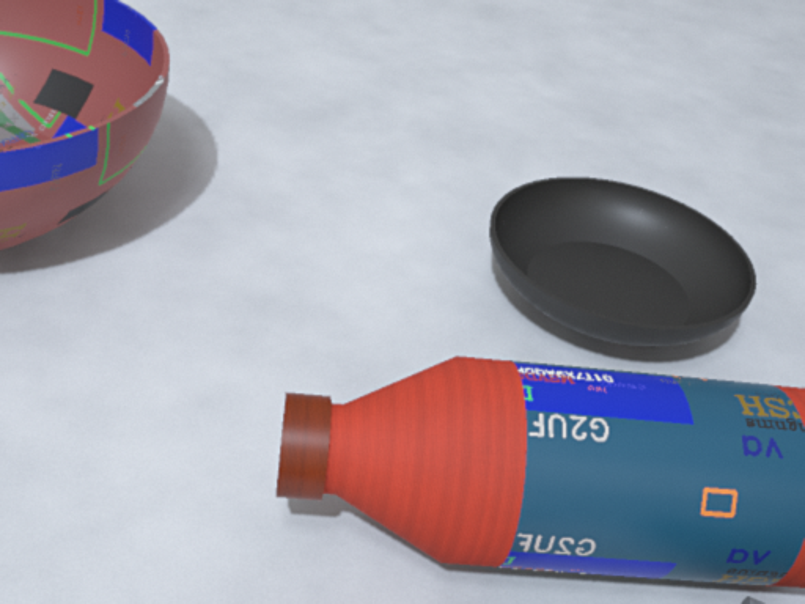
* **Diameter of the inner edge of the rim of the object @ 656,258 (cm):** 10
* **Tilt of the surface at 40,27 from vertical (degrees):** 19
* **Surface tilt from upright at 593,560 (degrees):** 13
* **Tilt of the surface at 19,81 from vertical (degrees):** 41
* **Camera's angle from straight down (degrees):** 54
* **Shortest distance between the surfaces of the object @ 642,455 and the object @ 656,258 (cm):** 5
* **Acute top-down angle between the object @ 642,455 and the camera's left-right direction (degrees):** 2
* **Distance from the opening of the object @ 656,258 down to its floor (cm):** 2
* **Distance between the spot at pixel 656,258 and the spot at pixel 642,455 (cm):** 19
